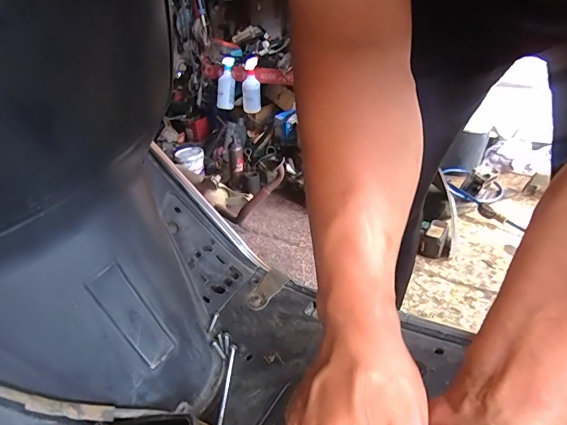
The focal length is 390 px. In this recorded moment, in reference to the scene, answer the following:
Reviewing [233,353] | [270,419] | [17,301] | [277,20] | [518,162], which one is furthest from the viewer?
[277,20]

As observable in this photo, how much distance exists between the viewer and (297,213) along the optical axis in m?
1.39

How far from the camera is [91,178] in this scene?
330 millimetres

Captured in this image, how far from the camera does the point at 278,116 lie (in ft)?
5.58

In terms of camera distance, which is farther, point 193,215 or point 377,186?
point 193,215

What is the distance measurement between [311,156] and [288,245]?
3.084 feet

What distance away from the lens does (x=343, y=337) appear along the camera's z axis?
0.792 ft

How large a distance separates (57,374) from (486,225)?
4.085ft

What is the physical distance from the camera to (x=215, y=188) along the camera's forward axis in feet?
4.36

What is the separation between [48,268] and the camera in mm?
340

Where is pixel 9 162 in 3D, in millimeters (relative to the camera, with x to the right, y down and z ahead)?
(-181, -33, 260)

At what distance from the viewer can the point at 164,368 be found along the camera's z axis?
1.380ft

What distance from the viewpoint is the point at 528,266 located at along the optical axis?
0.802 feet

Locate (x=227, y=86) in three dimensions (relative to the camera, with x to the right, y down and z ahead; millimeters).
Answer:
(-234, -527, 1630)

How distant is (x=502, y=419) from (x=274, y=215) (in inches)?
45.74

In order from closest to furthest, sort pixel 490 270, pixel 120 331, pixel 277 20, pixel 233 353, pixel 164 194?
pixel 120 331, pixel 233 353, pixel 164 194, pixel 490 270, pixel 277 20

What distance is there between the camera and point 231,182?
1.51m

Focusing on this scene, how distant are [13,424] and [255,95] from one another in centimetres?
137.5

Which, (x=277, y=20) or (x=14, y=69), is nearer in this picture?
(x=14, y=69)

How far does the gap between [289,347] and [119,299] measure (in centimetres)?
22.0

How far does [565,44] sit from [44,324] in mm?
554

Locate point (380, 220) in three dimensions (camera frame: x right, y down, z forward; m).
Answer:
(0.065, 0.005, 0.265)

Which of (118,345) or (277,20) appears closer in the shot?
(118,345)
